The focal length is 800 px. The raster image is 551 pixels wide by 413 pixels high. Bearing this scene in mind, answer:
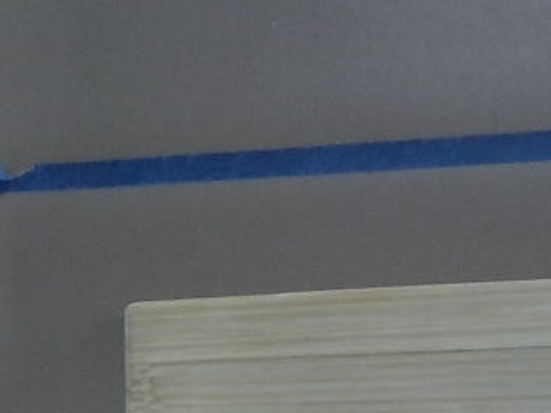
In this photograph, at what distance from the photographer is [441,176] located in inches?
10.20

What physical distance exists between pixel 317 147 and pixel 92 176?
0.079 metres

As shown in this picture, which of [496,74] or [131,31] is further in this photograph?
[131,31]

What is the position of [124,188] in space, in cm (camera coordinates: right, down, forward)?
(-5.2, -0.6, 27.8)

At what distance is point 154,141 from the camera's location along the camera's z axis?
10.98 inches

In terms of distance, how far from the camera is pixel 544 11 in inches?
10.32

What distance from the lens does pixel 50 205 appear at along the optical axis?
0.282 metres

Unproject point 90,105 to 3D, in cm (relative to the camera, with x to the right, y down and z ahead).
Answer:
(-6.5, -3.5, 28.5)

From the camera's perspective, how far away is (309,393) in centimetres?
23.9

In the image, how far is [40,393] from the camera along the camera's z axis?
0.271 meters

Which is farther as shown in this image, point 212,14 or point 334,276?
point 212,14

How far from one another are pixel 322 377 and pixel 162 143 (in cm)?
9.9

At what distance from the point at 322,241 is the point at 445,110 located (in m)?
0.059

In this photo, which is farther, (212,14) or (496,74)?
(212,14)

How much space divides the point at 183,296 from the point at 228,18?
0.098 m

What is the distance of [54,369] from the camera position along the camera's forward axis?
10.69 inches

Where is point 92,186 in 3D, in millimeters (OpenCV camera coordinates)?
(-64, -7, 280)

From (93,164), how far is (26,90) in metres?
0.038

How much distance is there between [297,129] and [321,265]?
0.154 feet

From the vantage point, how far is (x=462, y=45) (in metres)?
0.265

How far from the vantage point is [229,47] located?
0.280 meters
